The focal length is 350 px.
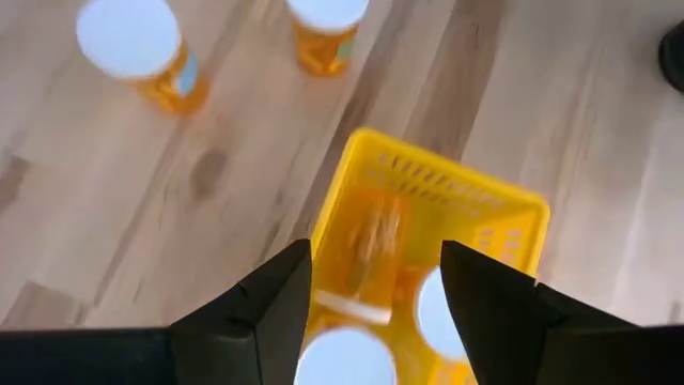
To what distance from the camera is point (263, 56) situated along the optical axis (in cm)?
23.8

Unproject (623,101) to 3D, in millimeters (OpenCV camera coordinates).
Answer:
(210, -70, 263)

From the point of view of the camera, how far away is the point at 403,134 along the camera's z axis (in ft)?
0.79

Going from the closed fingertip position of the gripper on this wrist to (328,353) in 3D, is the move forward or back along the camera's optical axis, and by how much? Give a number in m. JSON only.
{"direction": "forward", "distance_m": 0.040}

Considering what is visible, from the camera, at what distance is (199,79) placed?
21.4 cm

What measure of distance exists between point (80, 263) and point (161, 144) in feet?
0.28

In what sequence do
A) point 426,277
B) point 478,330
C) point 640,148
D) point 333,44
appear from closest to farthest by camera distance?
point 478,330, point 426,277, point 333,44, point 640,148

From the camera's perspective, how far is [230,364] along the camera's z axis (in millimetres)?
50

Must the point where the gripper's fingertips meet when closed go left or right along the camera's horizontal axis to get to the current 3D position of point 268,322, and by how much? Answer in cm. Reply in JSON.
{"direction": "left", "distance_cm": 2.6}

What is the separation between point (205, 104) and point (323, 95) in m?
0.08

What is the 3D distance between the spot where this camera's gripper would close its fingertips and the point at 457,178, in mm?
94

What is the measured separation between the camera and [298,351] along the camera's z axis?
3.53 inches

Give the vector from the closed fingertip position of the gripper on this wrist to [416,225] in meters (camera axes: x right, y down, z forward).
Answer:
(0.034, 0.003, 0.122)

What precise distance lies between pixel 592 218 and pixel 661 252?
2.22 inches

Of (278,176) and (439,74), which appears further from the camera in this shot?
(439,74)

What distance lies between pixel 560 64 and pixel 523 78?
3.4cm

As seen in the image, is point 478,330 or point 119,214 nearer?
point 478,330

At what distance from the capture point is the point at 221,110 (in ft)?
0.76

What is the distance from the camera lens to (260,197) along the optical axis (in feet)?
0.74

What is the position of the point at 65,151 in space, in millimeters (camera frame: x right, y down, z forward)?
(-178, -26, 216)

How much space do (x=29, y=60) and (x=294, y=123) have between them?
0.570 ft

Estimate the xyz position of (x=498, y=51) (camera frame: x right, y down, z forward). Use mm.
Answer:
(112, -106, 258)

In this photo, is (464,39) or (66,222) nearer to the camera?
(66,222)

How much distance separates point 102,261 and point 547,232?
11.47 inches

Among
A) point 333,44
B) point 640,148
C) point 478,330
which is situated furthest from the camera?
point 640,148

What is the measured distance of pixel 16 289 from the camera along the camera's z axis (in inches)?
7.94

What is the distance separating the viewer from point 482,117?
249mm
